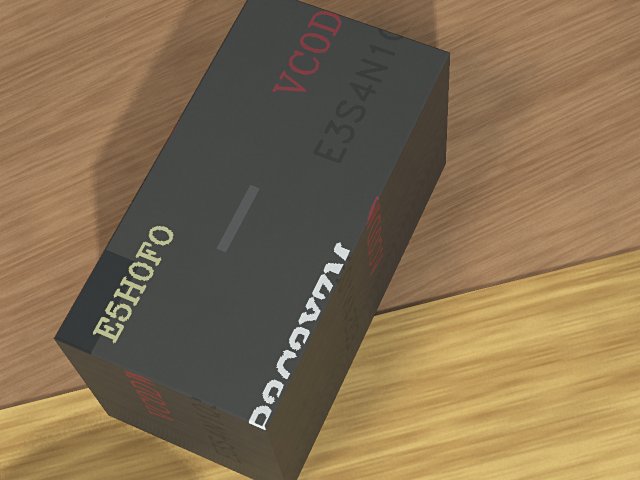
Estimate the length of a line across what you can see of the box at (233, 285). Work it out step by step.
Actual span ≈ 15.1 cm
Edge pixels: (161, 438), (358, 21)
Apparent span = √((358 − 161)² + (438 − 21)²) = 461 px
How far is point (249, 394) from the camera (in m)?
0.36
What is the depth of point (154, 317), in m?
0.38
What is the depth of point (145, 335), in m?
0.38
